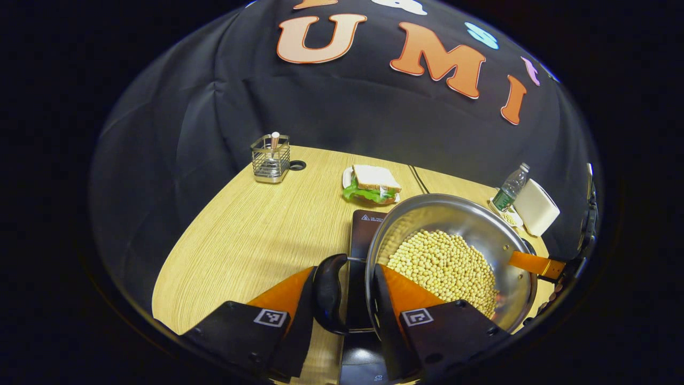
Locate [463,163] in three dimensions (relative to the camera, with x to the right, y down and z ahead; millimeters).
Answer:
(523, -146, 588)

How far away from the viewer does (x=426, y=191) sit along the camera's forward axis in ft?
1.61

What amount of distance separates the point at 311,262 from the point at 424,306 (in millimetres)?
204

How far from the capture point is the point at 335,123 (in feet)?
1.89

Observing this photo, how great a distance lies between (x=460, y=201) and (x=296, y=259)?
10.47 inches

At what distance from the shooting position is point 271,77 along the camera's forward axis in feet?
1.50

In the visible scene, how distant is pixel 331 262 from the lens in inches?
4.98

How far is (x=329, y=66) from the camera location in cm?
41.6

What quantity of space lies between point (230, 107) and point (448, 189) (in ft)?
2.92

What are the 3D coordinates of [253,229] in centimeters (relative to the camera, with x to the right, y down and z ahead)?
(-15.6, 7.4, 27.1)

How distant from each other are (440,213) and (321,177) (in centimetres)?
32.6

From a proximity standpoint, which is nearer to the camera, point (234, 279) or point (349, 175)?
point (234, 279)

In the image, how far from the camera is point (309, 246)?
26.6cm

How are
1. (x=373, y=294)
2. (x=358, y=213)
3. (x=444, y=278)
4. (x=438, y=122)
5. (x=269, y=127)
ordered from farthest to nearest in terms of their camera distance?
(x=269, y=127), (x=438, y=122), (x=358, y=213), (x=444, y=278), (x=373, y=294)

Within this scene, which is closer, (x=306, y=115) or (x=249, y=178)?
(x=249, y=178)

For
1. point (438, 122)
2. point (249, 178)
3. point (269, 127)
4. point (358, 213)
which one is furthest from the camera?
point (269, 127)

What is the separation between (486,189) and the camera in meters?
0.60

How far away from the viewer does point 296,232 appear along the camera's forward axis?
0.939ft

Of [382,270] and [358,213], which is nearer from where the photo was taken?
[382,270]

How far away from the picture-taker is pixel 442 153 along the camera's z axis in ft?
1.92

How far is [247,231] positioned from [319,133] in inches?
19.50

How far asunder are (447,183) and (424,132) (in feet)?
0.78

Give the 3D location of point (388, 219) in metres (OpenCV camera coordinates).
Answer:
(0.045, 0.028, 0.158)
